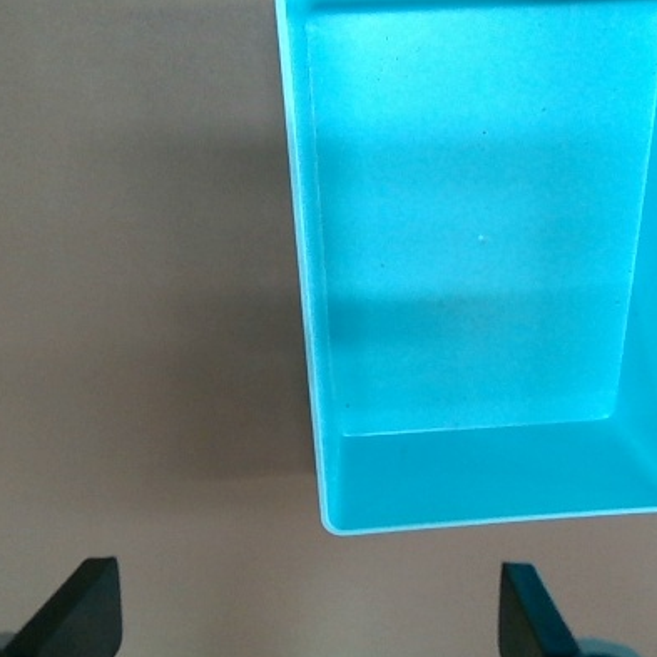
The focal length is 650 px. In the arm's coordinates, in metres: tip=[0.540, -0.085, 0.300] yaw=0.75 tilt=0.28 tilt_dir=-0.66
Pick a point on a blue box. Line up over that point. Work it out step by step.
Blue box: pixel (527, 136)
Where the gripper would land: (315, 308)
Offset right in the image ≈ 0.139 m
Offset up in the image ≈ 0.080 m
Image right, in the arm's axes = (cos(yaw), sin(yaw)) = (cos(0.75), sin(0.75)) = (0.732, 0.682)
Image up, in the arm's axes = (-sin(yaw), cos(yaw)) = (-0.682, 0.732)
Move = offset right × image right + offset up × image up = 0.139 × (0.732, 0.682) + 0.080 × (-0.682, 0.732) = (0.047, 0.153) m
Target = tip + move = (0.540, -0.085) + (0.047, 0.153) = (0.587, 0.068) m
Distance to move = √(0.047² + 0.153²) = 0.160 m
Lined up before moving (within 0.02 m)? 0.160 ≥ 0.02, so no
